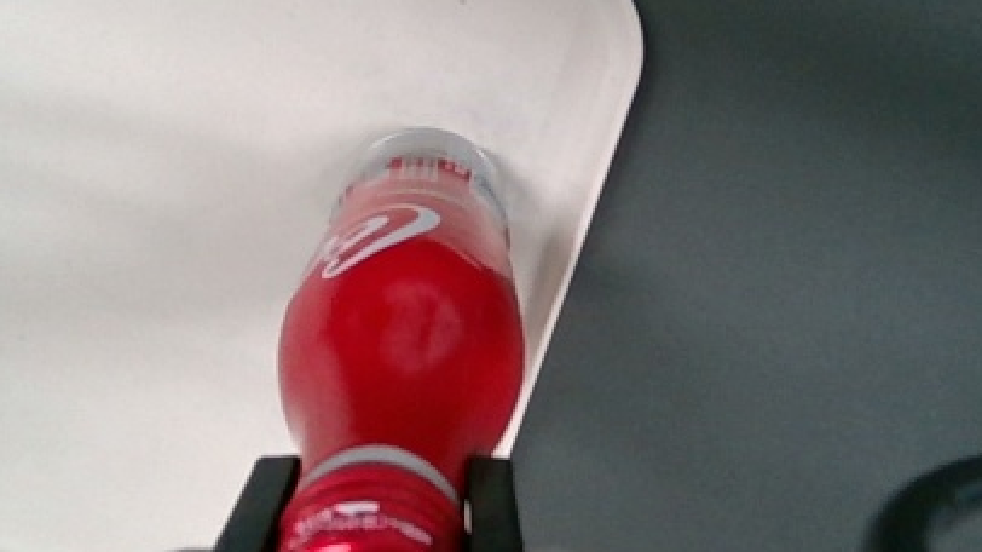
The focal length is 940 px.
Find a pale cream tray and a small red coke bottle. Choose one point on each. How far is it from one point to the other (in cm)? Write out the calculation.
Pale cream tray: pixel (8, 93), depth ≈ 31.6 cm
Small red coke bottle: pixel (395, 337), depth ≈ 17.0 cm
Gap in the image plane ≈ 14.9 cm
Depth gap = 31.6 − 17.0 = 14.6 cm
Straight-line distance = √(gap in the image plane² + depth gap²) = √(14.9² + 14.6²) = 20.9 cm
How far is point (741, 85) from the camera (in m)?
0.309
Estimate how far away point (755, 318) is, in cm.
31.6
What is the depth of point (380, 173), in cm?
25.4
